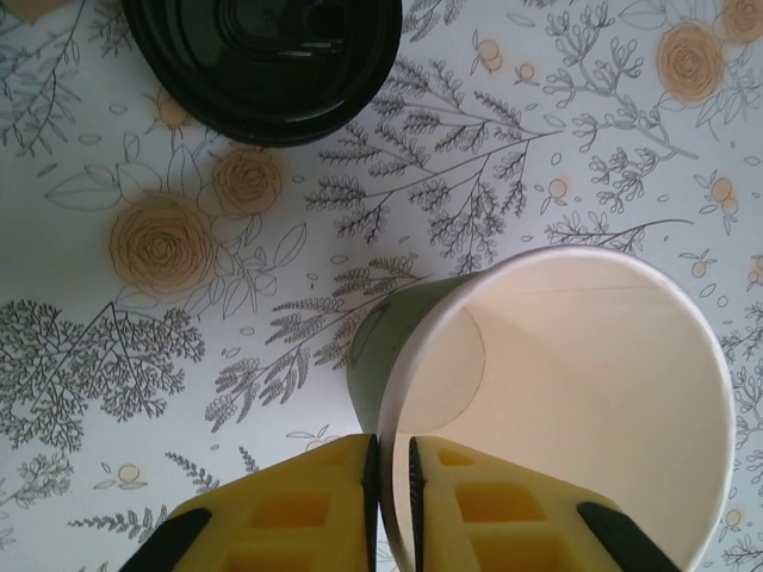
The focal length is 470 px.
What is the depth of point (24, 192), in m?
0.171
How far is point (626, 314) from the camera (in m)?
0.119
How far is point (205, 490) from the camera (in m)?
0.189
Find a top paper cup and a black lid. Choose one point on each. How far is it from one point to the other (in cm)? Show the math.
Top paper cup: pixel (565, 360), depth ≈ 14.8 cm
Black lid: pixel (274, 72), depth ≈ 17.0 cm
Offset across the image ≈ 14.2 cm
Depth offset = 17.0 − 14.8 = 2.2 cm
Total distance = √(offset across the image² + depth offset²) = √(14.2² + 2.2²) = 14.4 cm
